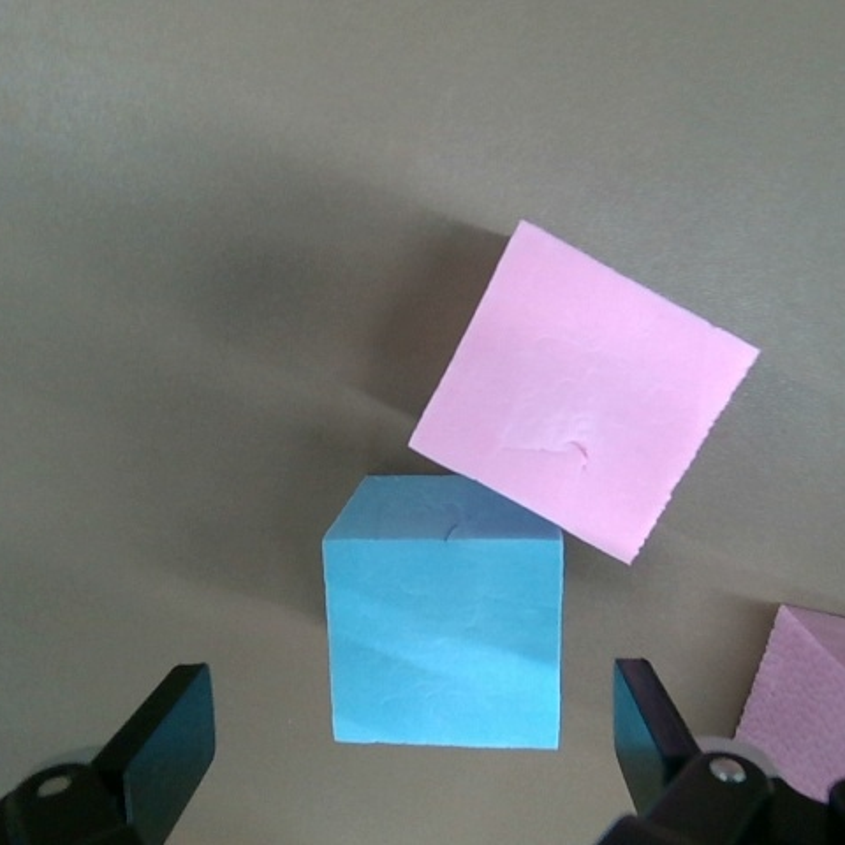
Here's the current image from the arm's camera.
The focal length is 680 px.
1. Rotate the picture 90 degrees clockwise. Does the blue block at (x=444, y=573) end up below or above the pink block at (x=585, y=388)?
above
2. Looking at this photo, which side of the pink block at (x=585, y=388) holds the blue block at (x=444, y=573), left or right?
left
